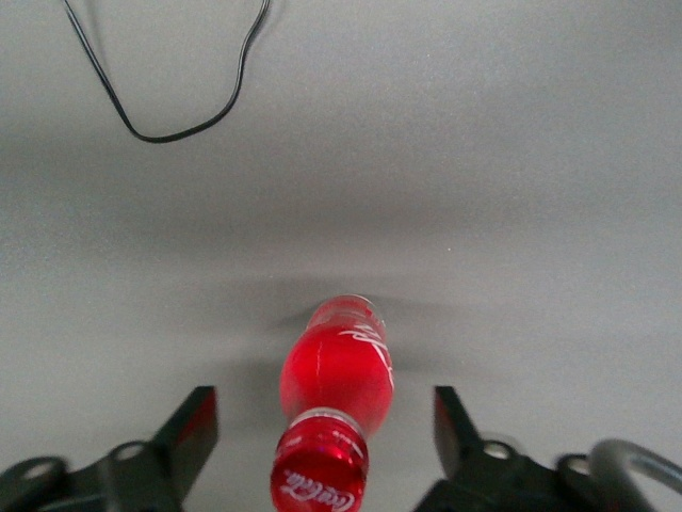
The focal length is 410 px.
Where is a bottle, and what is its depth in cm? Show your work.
Pixel: (337, 372)
Opposite edges: (280, 400), (388, 410)
Size in the image = √((388 − 280)² + (410 − 400)²) = 108 px
Physical size ≈ 4.2 cm
Depth = focal length × physical size ÷ size in the image = 410 × 4.2 ÷ 108 = 15.9 cm
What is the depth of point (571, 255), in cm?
26.4
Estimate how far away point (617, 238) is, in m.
0.26
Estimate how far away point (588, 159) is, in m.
0.26
